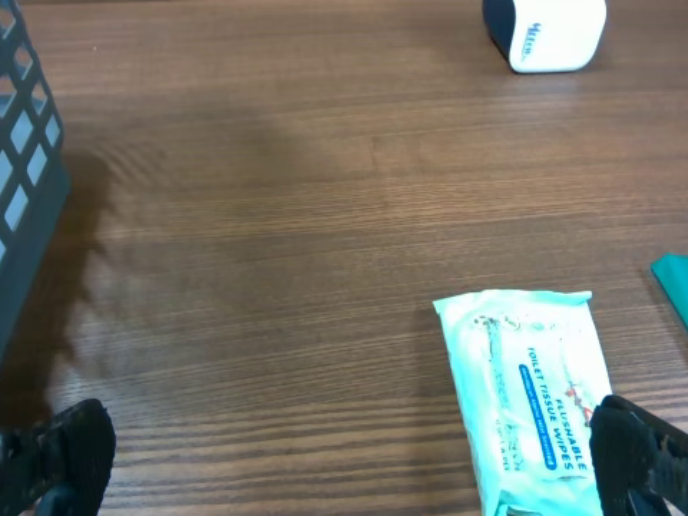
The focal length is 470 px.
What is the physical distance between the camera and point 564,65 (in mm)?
444

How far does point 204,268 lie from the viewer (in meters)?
0.29

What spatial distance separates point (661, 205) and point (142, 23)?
526 mm

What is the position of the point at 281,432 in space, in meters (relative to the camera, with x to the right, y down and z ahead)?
(-0.031, 0.086, 0.229)

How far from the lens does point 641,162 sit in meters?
0.37

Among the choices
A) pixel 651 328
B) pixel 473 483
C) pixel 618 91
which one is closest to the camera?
pixel 473 483

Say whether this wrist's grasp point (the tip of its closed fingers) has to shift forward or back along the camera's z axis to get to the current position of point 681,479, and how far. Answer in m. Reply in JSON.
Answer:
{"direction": "back", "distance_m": 0.028}

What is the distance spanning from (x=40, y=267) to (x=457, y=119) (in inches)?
13.02

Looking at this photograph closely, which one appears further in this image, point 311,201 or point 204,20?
point 204,20

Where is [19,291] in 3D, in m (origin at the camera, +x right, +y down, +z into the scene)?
(-0.180, 0.019, 0.259)

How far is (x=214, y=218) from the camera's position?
1.048 feet

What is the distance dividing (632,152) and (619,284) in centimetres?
14.8

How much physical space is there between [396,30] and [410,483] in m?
0.45

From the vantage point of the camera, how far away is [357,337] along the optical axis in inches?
10.35

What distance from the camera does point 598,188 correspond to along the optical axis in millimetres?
345

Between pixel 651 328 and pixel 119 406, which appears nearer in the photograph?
pixel 119 406

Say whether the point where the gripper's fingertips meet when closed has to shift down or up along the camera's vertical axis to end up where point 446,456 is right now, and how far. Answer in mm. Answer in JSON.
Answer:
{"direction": "down", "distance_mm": 62}

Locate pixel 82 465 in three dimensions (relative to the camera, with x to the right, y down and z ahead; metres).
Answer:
(-0.047, 0.037, 0.083)

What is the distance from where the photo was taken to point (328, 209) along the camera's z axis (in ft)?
1.07

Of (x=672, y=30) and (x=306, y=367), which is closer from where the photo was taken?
(x=306, y=367)

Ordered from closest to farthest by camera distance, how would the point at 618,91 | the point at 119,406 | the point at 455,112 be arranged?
1. the point at 119,406
2. the point at 455,112
3. the point at 618,91

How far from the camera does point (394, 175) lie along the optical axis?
351 millimetres

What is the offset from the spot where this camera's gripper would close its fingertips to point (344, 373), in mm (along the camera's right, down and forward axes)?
(-1, 28, 154)

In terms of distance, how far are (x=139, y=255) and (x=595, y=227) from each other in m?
0.31

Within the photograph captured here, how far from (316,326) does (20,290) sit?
0.17 m

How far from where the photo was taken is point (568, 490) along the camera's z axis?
184 millimetres

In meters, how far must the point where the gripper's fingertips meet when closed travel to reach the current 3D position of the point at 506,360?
0.15
